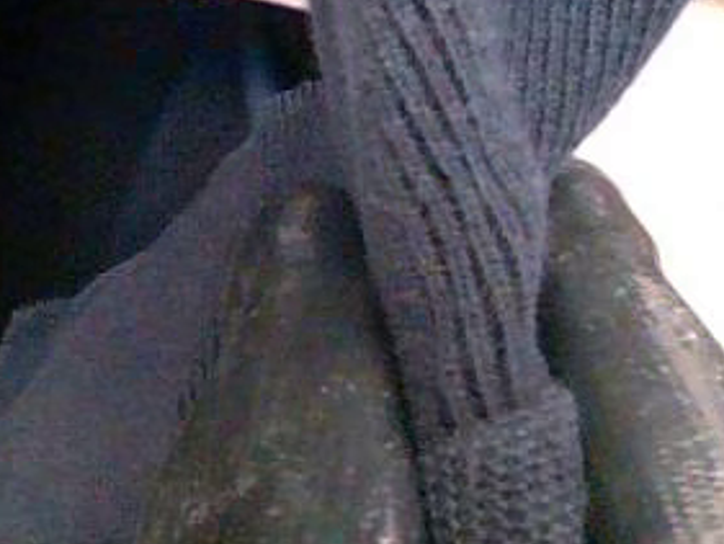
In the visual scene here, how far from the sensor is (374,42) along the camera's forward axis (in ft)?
0.21

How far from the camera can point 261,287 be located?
0.07 m

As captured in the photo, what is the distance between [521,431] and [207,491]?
1.8cm

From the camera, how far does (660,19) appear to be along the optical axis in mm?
72

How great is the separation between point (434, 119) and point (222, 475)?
25 mm

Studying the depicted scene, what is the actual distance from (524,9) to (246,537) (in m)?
0.04

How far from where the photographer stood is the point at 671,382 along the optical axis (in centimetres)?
6.2

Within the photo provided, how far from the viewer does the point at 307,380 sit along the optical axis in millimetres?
60

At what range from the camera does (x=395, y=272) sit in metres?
0.07

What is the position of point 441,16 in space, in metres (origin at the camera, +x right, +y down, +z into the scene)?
(0.005, -0.016, 0.064)

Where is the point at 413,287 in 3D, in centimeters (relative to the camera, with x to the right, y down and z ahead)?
(0.3, 0.1, 6.4)

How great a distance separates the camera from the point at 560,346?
0.218ft

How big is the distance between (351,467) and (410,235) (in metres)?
0.01

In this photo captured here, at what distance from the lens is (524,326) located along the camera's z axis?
0.07 metres

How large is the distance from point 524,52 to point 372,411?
28 millimetres

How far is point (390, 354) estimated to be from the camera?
2.52 inches

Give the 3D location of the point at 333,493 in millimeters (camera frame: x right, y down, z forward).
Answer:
(-2, 12, 56)
